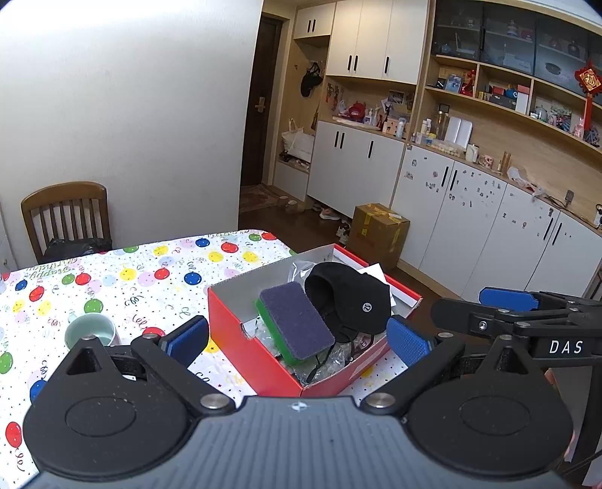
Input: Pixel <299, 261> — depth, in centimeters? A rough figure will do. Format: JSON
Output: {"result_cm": 51}
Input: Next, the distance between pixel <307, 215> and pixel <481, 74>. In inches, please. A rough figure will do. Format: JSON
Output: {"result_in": 82}
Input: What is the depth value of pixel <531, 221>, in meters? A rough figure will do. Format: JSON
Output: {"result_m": 1.28}
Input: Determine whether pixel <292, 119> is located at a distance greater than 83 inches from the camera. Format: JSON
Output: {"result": true}
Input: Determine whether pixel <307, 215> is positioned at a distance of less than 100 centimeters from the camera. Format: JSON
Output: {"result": false}
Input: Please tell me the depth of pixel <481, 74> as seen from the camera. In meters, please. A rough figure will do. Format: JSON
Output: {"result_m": 1.35}
